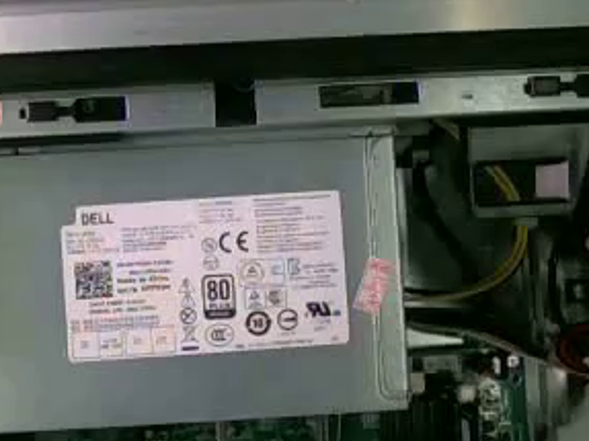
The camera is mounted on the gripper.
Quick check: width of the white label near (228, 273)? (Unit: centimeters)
Approx. 4.2 centimetres
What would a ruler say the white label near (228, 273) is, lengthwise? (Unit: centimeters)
Approx. 7.7 centimetres
